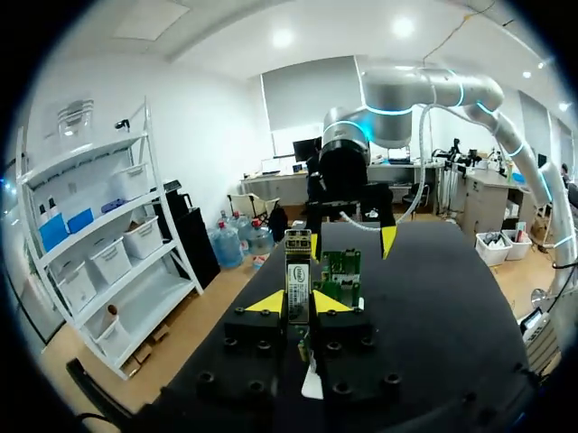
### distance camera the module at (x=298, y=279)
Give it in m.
0.10 m.

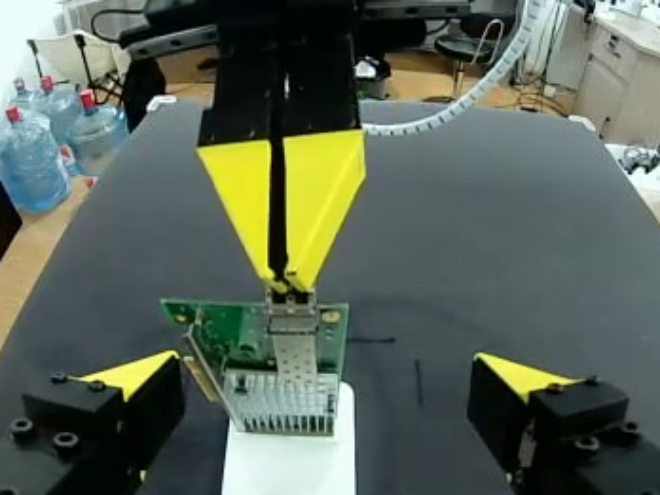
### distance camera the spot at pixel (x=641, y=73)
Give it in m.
1.25 m.

